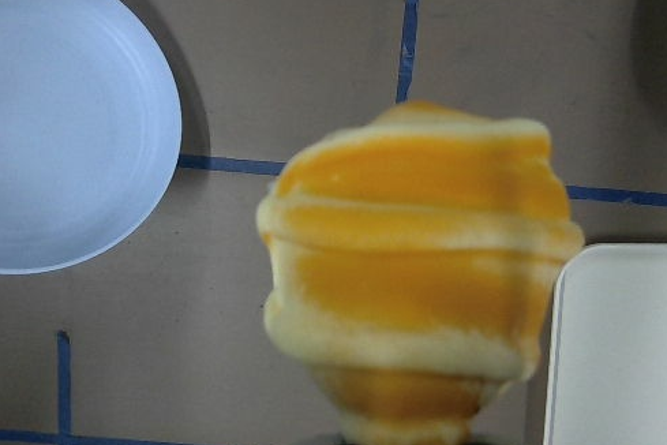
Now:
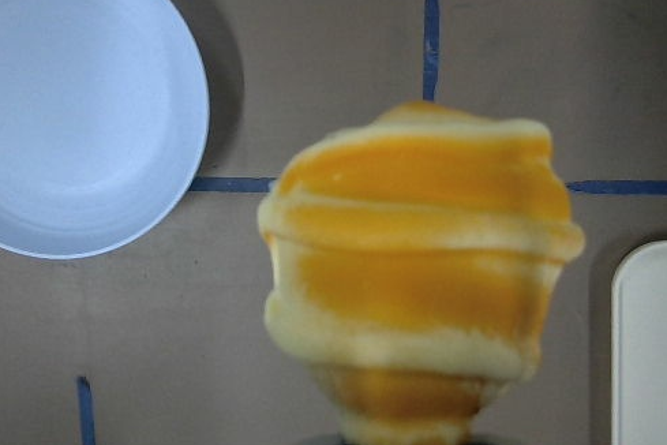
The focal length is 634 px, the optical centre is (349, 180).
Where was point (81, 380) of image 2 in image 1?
[61, 334]
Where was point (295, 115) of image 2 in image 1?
[278, 103]
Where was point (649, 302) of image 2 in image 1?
[589, 298]
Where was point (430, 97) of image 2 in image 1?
[403, 98]
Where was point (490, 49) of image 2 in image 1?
[461, 57]
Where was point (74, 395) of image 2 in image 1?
[53, 348]
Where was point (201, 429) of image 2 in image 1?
[170, 387]
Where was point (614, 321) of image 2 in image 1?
[555, 313]
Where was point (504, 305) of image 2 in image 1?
moved
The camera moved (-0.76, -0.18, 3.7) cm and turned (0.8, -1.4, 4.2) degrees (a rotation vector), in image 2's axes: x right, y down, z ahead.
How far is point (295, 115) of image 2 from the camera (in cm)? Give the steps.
Same point in image 1: (278, 103)
Lens distortion: small
With the camera's turn undone = (278, 103) rotated by (-0.8, 1.4, -4.2) degrees = (289, 117)
Disparity in x = 289 - 295 = -6 px, too small to triangulate
Estimated depth: about 42.4 cm
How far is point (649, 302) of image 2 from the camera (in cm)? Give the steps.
Same point in image 1: (589, 298)
Lens distortion: small
With the camera's turn undone = (589, 298) rotated by (-0.8, 1.4, -4.2) degrees = (616, 290)
Disparity in x = 616 - 649 = -33 px
Pixels from centre = 616 - 349 = 267 px
Depth = (focal length * move right - pixels from centre * move ahead) / disparity = (634 * (-0.76) - 267 * 3.7) / (-33) = (-481.84 - 987.9) / (-33) = -1469.74 / (-33) = 44.5 cm
